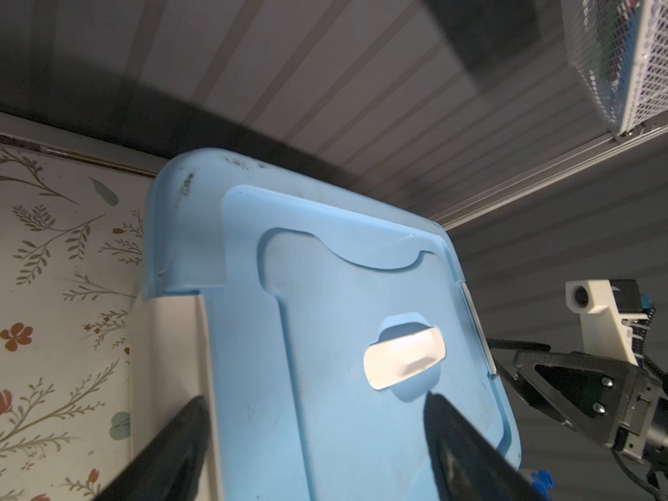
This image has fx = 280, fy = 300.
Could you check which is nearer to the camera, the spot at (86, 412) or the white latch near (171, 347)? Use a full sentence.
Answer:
Between the white latch near (171, 347) and the spot at (86, 412), the nearer to the camera turns out to be the white latch near (171, 347).
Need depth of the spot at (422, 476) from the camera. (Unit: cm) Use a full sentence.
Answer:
The camera is separated from the spot at (422, 476) by 17.2 centimetres.
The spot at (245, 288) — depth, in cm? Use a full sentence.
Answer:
Looking through the camera, the spot at (245, 288) is about 12.7 centimetres away.
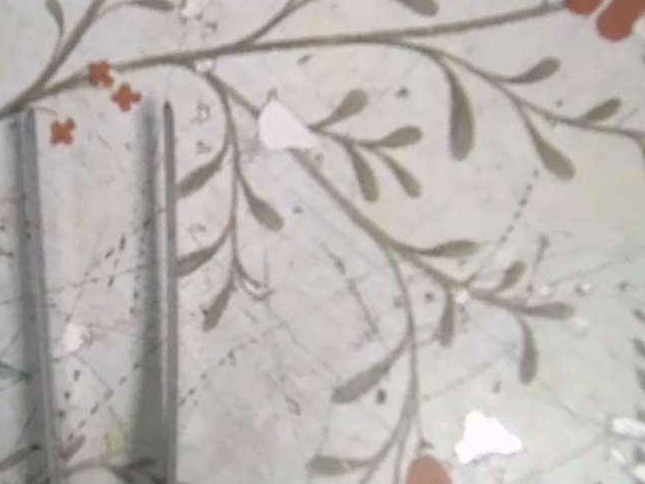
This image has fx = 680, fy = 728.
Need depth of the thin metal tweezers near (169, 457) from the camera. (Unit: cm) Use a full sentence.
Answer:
The camera is separated from the thin metal tweezers near (169, 457) by 9.5 centimetres.
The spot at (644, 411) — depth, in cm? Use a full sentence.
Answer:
Looking through the camera, the spot at (644, 411) is about 11.6 centimetres away.
